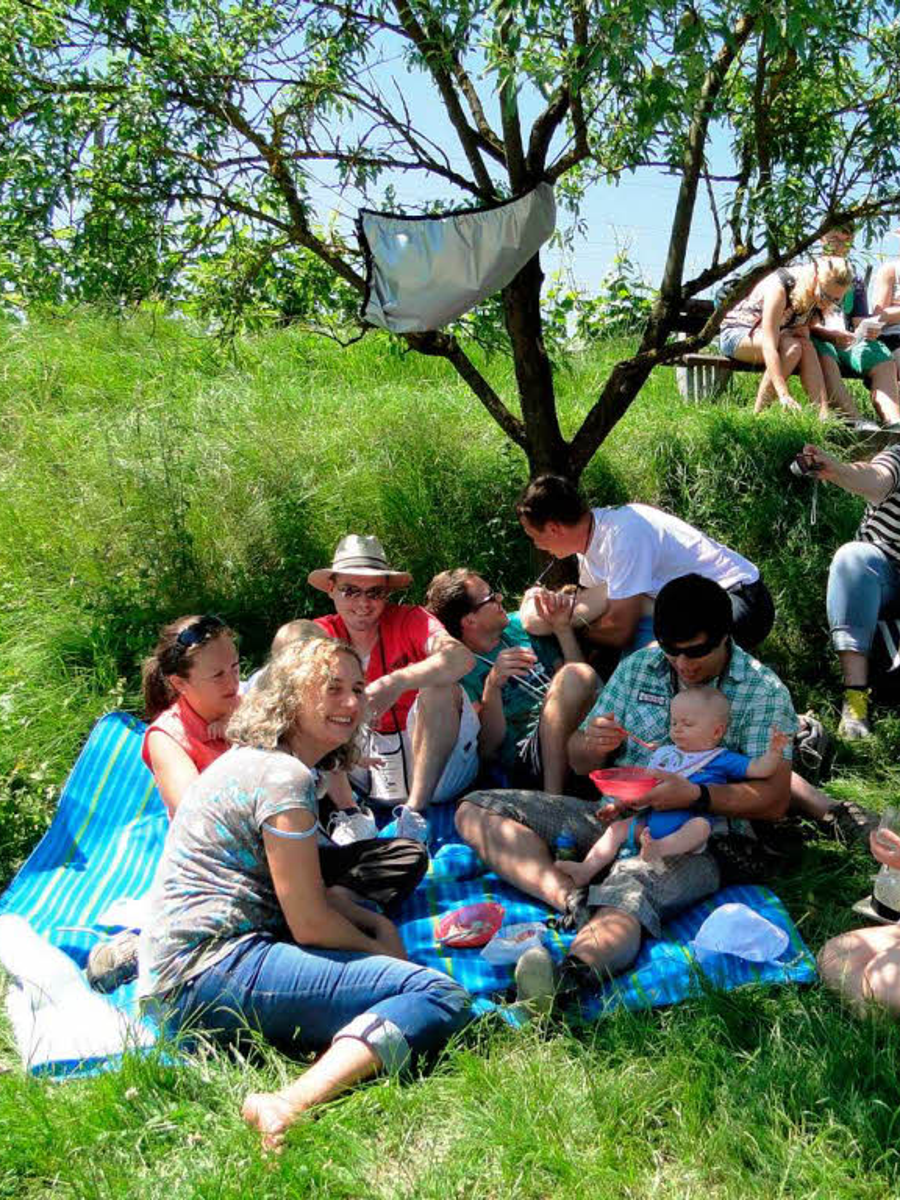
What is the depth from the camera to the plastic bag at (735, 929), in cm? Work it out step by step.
Edge pixels: (699, 926), (790, 944)
Real span parallel to the image plane ≈ 26.4 cm
Span in pixels = √((790 - 699)² + (944 - 926)²) = 93 px
Focal length ≈ 1220 px
Distance from the camera = focal length · real span / span in pixels = 1220 · 26.4 / 93 = 346.3 cm
